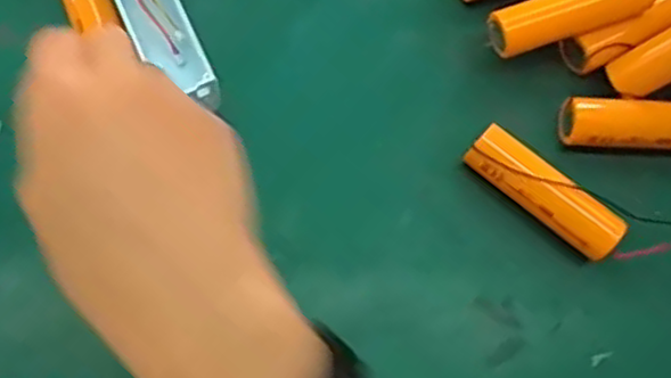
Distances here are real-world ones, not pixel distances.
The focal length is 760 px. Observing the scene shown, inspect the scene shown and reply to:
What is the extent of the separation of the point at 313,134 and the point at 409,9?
8.3 centimetres

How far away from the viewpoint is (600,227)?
331 mm

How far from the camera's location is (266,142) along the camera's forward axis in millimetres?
338

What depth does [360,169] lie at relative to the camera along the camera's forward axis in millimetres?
345

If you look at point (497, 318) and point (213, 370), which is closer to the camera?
point (213, 370)

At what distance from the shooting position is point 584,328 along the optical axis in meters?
0.338

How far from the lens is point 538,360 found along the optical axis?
13.06 inches

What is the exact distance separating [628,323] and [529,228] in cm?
5.7

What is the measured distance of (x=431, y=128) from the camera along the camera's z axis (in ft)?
1.172

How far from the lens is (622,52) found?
1.174 ft

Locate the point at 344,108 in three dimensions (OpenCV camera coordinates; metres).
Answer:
(0.004, -0.038, 0.353)

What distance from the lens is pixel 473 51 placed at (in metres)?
0.372

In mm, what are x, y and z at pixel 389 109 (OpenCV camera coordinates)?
(25, -37, 357)

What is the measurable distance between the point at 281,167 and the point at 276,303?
0.123m

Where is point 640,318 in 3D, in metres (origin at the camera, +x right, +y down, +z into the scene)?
(0.131, 0.055, 0.341)

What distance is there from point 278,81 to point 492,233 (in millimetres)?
119

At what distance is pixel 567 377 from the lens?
0.330m

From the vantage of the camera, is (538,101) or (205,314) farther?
(538,101)

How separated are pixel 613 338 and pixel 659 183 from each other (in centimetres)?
7.8

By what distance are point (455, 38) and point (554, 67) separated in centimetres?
5.0

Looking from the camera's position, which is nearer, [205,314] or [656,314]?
[205,314]
